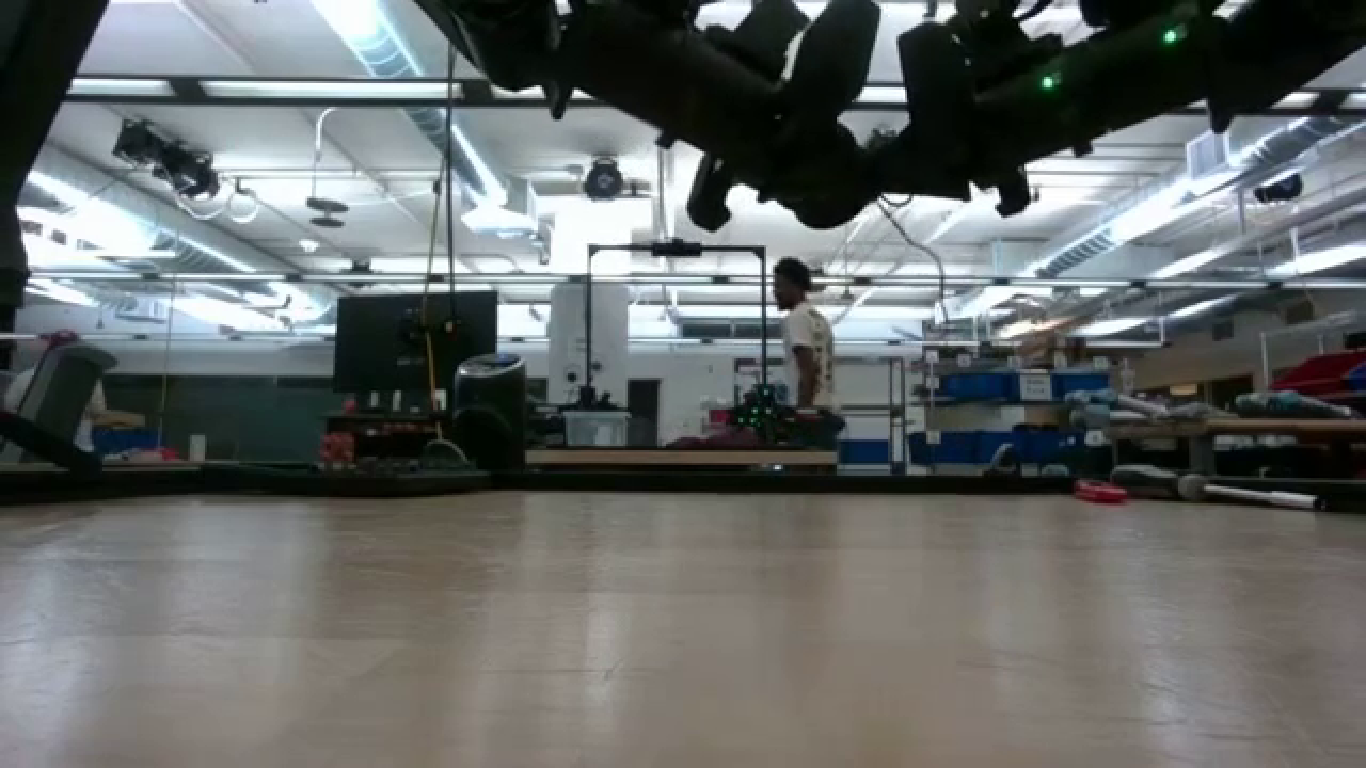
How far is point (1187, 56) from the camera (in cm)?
36.2
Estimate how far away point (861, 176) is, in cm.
44.4
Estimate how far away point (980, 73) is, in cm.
42.2
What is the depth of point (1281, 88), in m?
0.383
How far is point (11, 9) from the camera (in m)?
0.376
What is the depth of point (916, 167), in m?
0.451
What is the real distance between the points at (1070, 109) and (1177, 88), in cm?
5.0
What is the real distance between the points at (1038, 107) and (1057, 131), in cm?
1.8
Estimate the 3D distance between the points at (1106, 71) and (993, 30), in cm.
7.0
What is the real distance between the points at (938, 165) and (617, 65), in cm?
20.1
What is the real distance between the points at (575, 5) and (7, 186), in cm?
34.1
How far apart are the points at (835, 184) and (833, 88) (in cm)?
10.6
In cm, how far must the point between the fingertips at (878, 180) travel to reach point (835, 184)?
3.3
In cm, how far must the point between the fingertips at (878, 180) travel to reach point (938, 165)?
4.3
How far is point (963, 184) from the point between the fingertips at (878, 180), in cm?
6.2
